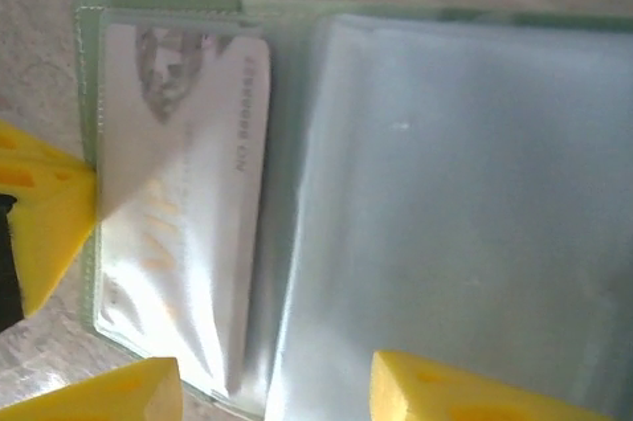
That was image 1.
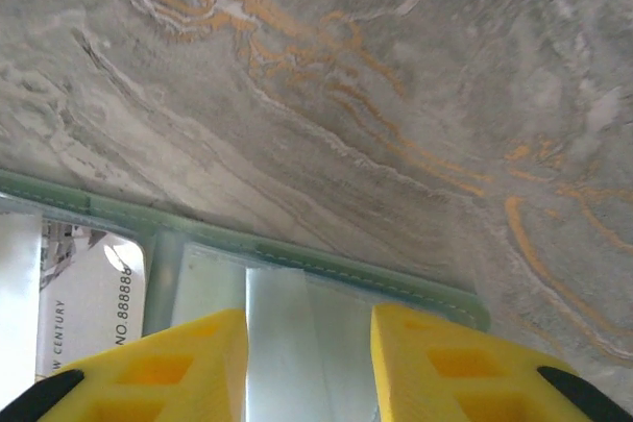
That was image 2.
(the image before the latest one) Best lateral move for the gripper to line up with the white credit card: left.
